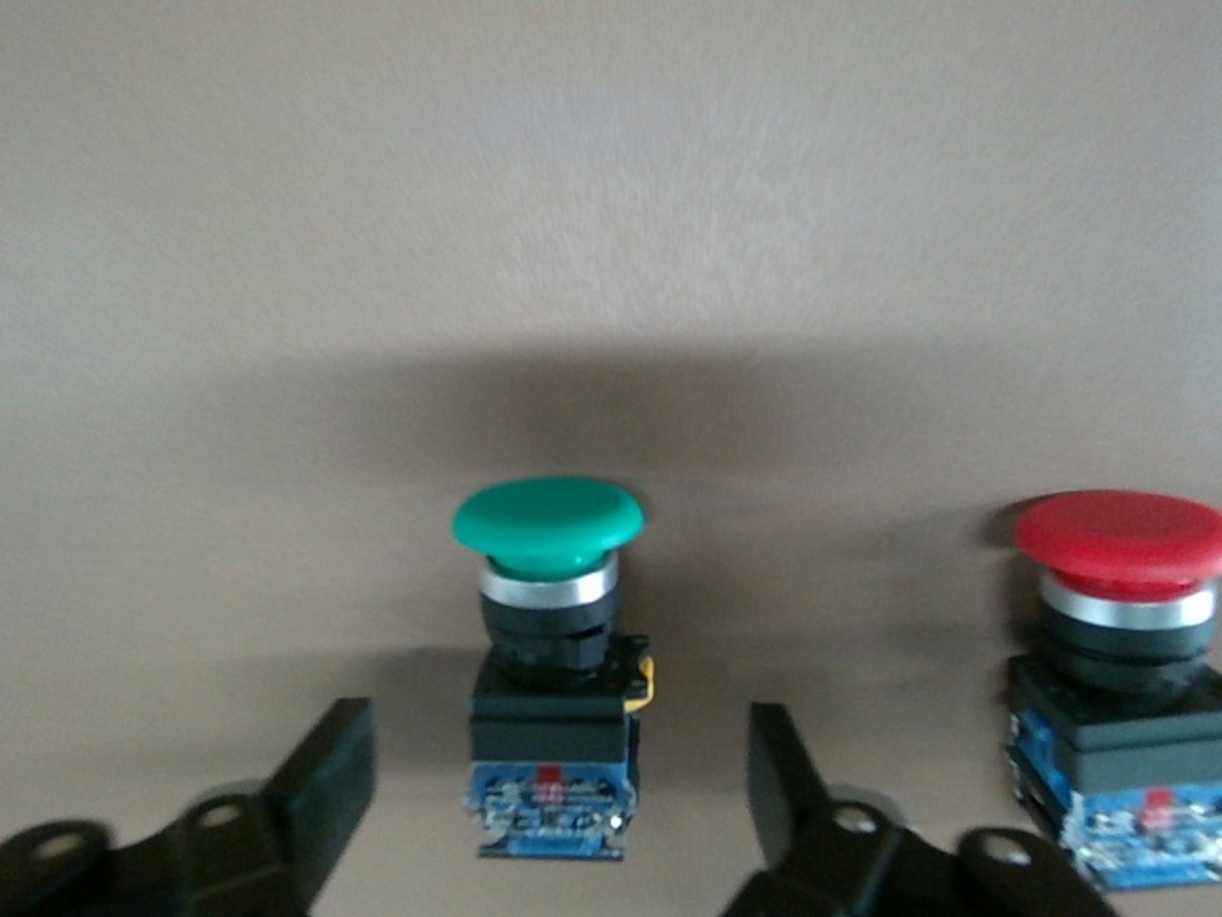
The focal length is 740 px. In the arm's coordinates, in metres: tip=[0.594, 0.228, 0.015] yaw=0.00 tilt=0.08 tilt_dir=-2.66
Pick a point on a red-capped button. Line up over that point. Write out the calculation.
Red-capped button: pixel (1117, 660)
Going straight down, the gripper lands at: (567, 730)
Offset right in the picture ≈ 0.113 m
Offset up in the picture ≈ 0.021 m
Picture right, in the arm's axes = (cos(yaw), sin(yaw)) = (cos(0.00), sin(0.00)) = (1.000, 0.000)
Picture up, in the arm's axes = (-sin(yaw), cos(yaw)) = (0.000, 1.000)
Move = offset right × picture right + offset up × picture up = 0.113 × (1.000, 0.000) + 0.021 × (0.000, 1.000) = (0.113, 0.021) m
Goal = tip + move = (0.594, 0.228) + (0.113, 0.021) = (0.707, 0.249) m
Distance to move = √(0.113² + 0.021²) = 0.115 m
Already lined up (within 0.02 m)? 0.115 ≥ 0.02, so no
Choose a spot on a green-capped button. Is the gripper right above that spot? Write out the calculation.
Green-capped button: pixel (550, 640)
Going straight down, the gripper lands at: (567, 730)
Offset right in the picture ≈ -0.002 m
Offset up in the picture ≈ 0.024 m
Picture right, in the arm's axes = (cos(yaw), sin(yaw)) = (cos(0.00), sin(0.00)) = (1.000, 0.000)
Picture up, in the arm's axes = (-sin(yaw), cos(yaw)) = (0.000, 1.000)
Move = offset right × picture right + offset up × picture up = -0.002 × (1.000, 0.000) + 0.024 × (0.000, 1.000) = (-0.002, 0.024) m
Goal = tip + move = (0.594, 0.228) + (-0.002, 0.024) = (0.592, 0.252) m
Distance to move = √((-0.002)² + 0.024²) = 0.024 m
Lined up (within 0.02 m)? 0.024 ≥ 0.02, so no
